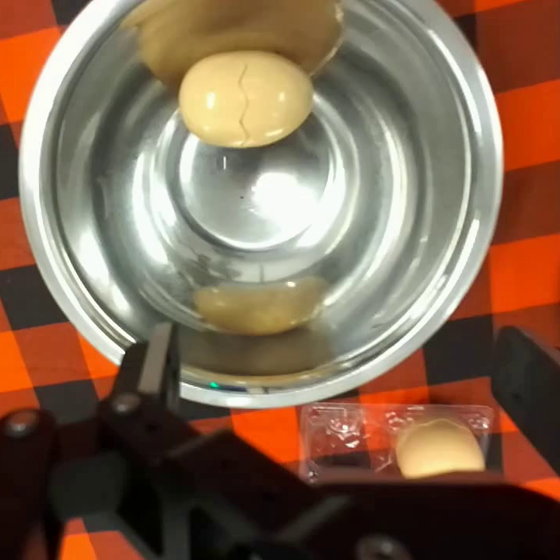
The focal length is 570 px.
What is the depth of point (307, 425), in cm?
35.8
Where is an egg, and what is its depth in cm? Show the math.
Location: (245, 99)
Opposite edges: (178, 99), (313, 99)
Size in the image = 313 - 178 = 135 px
Physical size ≈ 6.4 cm
Depth = focal length * physical size / size in the image = 570 * 6.4 / 135 = 27.0 cm
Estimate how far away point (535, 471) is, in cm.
36.1
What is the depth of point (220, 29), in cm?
25.4
